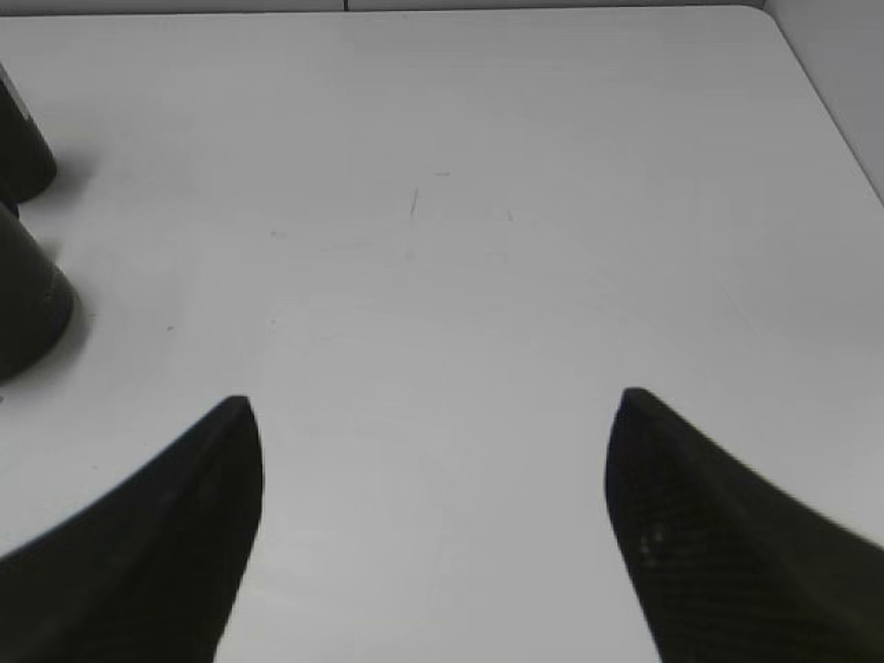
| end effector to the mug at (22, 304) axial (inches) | 9.2 |
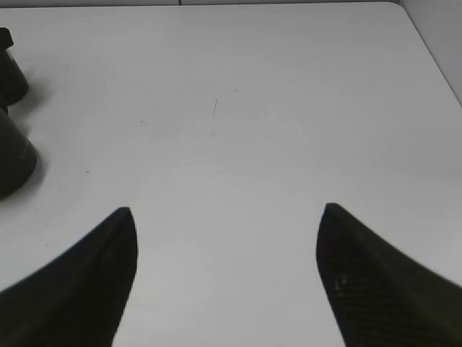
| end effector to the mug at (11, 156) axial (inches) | 9.3 |
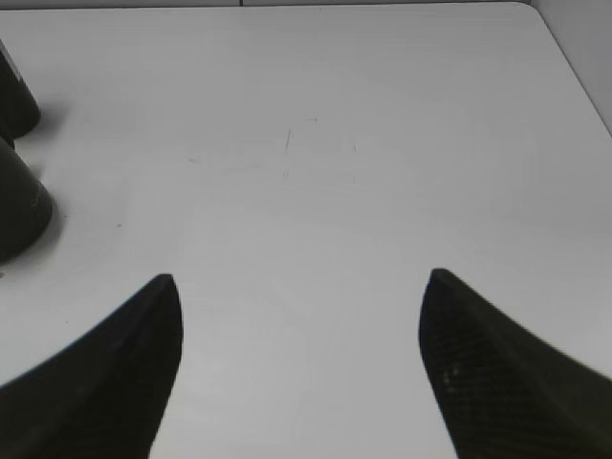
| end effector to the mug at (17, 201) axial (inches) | 9.3 |
